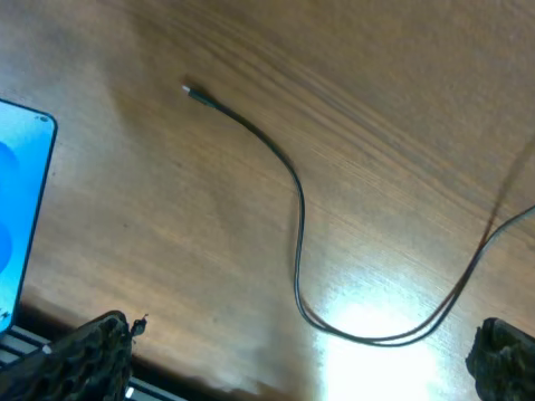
Operator: To place the phone at the horizontal centre of the image, should we move it left or right?
Robot: right
Operator: robot gripper, reach the phone: which vertical image direction?
Robot: up
Operator: Quick check: if the gripper pushes 20 cm straight ahead, do the fingertips stop short of the phone?
Robot: No
